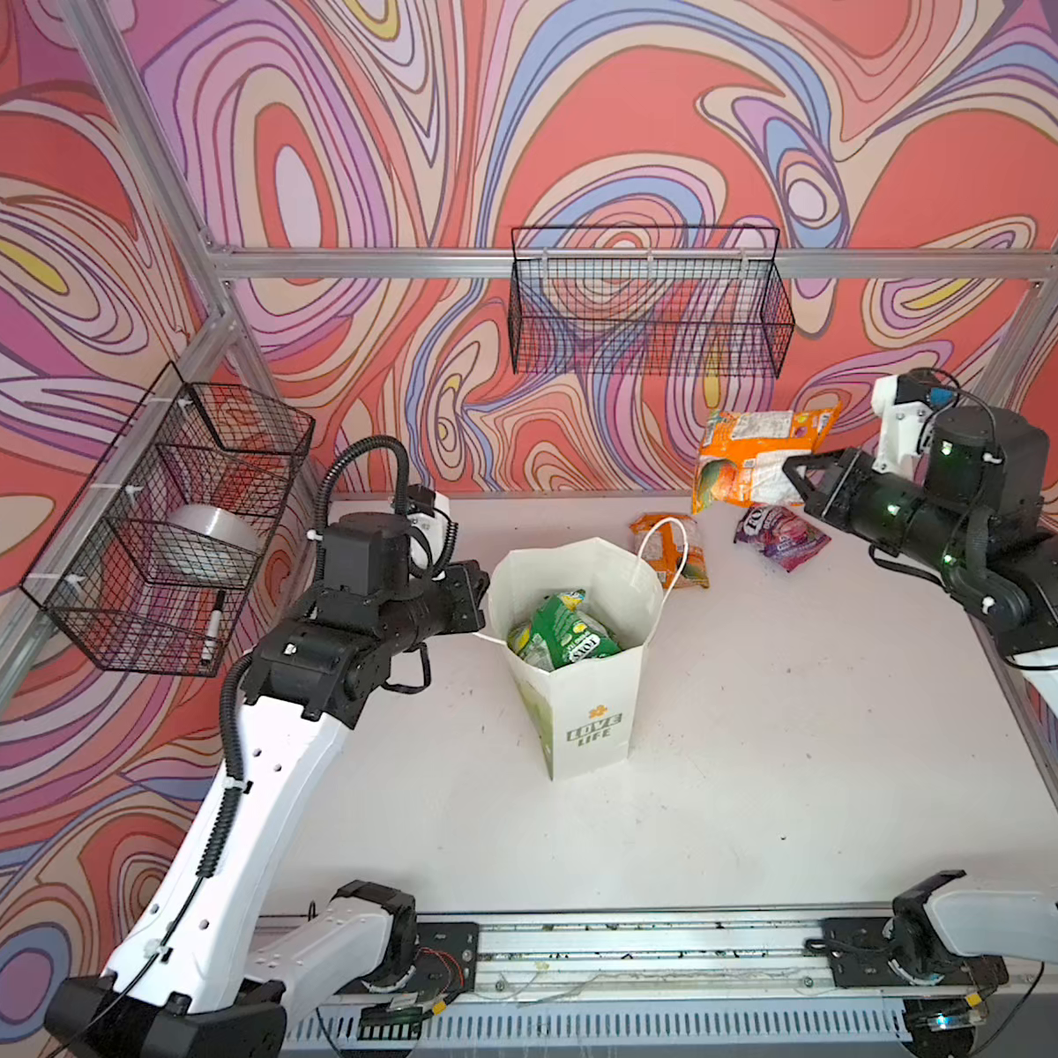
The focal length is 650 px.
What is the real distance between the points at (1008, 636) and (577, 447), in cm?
86.9
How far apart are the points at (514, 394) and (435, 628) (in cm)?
62.1
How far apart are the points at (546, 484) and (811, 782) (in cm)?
70.9
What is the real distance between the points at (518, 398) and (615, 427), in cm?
18.3
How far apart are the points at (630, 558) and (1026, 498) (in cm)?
45.4
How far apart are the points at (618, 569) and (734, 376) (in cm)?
47.7
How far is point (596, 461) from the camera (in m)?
1.232
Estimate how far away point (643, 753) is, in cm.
91.3
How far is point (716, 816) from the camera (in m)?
0.852
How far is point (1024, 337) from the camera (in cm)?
100.7
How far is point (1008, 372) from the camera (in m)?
1.057
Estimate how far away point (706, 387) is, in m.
1.122
